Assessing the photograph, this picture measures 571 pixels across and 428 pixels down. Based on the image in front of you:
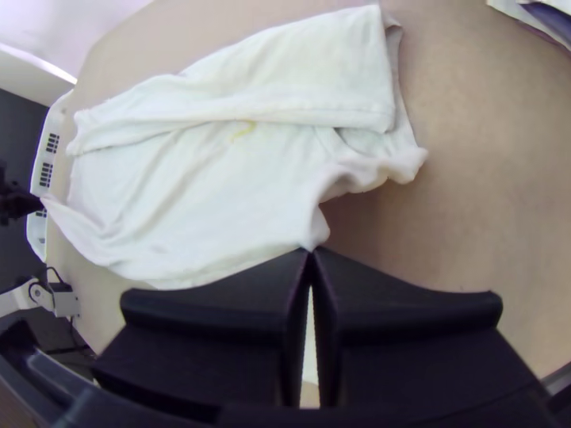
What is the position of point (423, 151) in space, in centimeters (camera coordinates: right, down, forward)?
(10.3, -4.5, 18.2)

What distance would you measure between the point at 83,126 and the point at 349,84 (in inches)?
21.24

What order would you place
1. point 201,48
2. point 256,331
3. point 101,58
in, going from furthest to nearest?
point 101,58
point 201,48
point 256,331

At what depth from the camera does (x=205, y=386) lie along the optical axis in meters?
0.032

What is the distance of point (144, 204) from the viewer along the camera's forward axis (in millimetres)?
299

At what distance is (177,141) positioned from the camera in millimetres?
282

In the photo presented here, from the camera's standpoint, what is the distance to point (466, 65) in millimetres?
168

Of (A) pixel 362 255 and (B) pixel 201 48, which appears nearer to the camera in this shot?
(A) pixel 362 255

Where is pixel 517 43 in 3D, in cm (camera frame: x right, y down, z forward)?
(21.0, -15.1, 14.2)

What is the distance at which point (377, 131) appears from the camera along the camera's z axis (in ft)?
0.610

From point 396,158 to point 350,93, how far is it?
6.2 cm

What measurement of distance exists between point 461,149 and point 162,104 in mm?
316

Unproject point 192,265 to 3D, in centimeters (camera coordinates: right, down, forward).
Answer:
(-9.1, 5.1, 25.4)

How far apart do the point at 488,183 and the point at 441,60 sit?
0.373ft

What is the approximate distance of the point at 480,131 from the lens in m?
0.165

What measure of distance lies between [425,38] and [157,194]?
322 mm

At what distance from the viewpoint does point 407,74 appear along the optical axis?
0.630 feet

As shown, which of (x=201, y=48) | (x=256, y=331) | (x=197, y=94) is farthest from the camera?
(x=201, y=48)

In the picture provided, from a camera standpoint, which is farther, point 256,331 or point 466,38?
point 466,38

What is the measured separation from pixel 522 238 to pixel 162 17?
61.5 centimetres

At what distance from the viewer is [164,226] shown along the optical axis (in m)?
0.284

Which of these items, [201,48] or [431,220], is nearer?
[431,220]

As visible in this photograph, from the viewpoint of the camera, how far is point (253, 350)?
0.041 m
